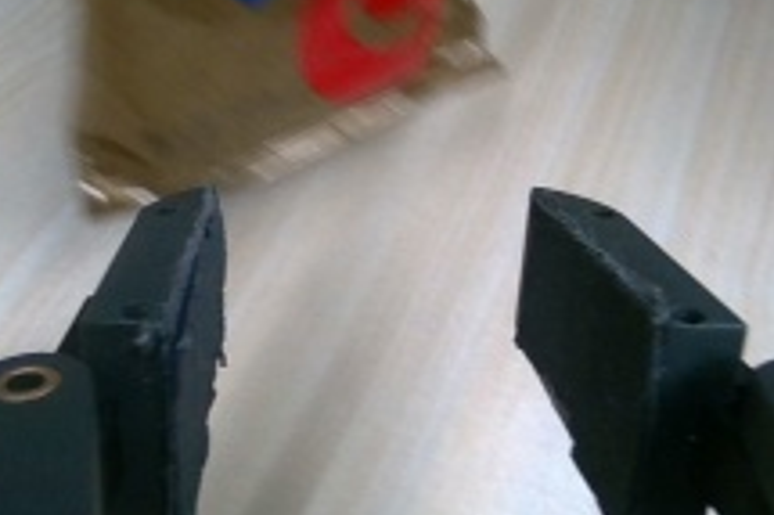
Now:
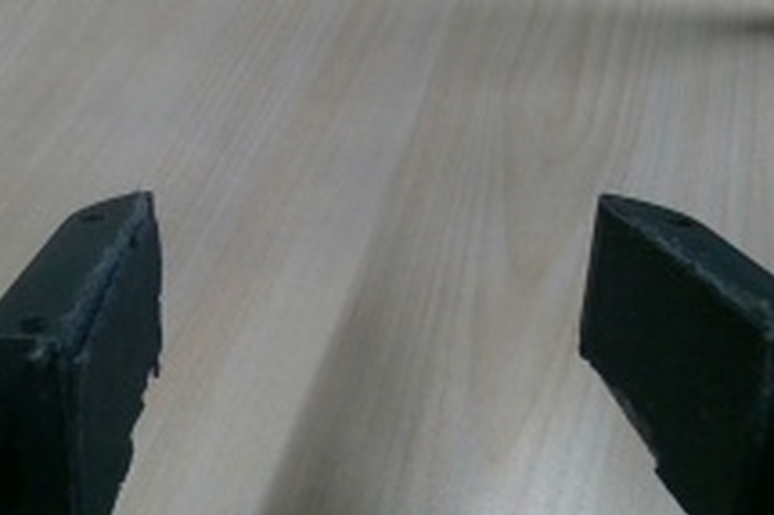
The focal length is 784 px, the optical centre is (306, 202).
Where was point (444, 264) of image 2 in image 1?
hidden
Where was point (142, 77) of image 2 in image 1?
[346, 222]
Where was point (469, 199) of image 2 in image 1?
hidden
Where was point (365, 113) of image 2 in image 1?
hidden
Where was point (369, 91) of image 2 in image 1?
hidden
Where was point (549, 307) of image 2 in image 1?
out of view
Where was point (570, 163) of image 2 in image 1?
out of view
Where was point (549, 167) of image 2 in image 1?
out of view
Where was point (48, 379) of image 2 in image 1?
on the gripper
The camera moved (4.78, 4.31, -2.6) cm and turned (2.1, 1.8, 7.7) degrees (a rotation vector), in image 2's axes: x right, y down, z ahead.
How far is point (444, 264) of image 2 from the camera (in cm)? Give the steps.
Same point in image 1: hidden, so can't triangulate
Depth by eye ≈ 18.3 cm
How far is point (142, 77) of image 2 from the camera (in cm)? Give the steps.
Same point in image 1: (346, 222)
Lens distortion: small
Corrected for the turn = (346, 222) rotated by (-2.1, -1.8, -7.7) degrees = (326, 247)
Shift in x = 326 − 142 = 184 px
Pixels from centre = 326 − 306 = 20 px
Depth = (focal length × move right − pixels from centre × move ahead) ÷ shift = (784 × 4.78 − 20 × (-2.6)) ÷ 184 = (3747.52 − (-52)) ÷ 184 = 3799.52 ÷ 184 = 20.6 cm
